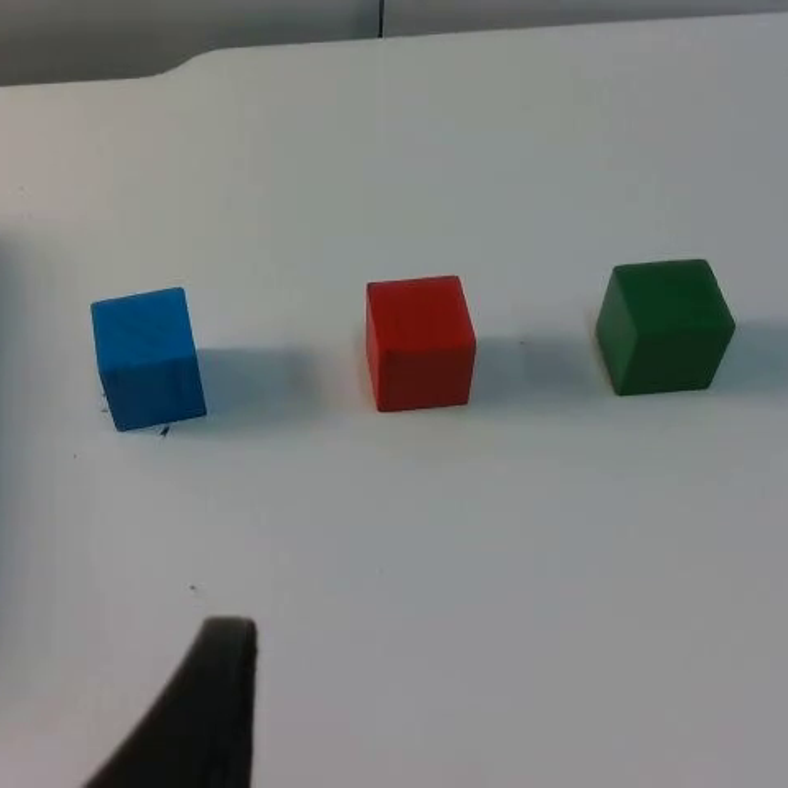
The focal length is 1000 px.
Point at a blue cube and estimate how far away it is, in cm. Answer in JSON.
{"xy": [146, 358], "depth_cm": 48.8}
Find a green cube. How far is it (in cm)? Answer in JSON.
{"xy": [664, 324], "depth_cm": 48.4}
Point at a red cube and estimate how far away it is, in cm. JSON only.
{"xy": [419, 340], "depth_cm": 48.7}
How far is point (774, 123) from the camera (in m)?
0.651
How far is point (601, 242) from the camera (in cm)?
59.1
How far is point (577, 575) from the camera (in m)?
0.460
